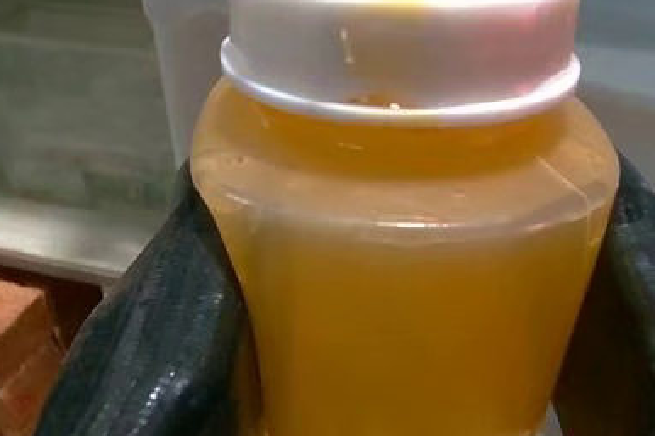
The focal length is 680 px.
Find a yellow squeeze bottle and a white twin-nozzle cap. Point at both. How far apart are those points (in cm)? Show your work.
Yellow squeeze bottle: pixel (403, 172), depth ≈ 6.0 cm
White twin-nozzle cap: pixel (374, 26), depth ≈ 5.7 cm
Difference across the image ≈ 1.3 cm
Depth difference = 6.0 - 5.7 = 0.3 cm
Total distance = √(difference across the image² + depth difference²) = √(1.3² + 0.3²) = 1.3 cm
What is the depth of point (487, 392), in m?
0.066
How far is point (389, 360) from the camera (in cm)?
6.2
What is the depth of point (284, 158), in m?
0.063
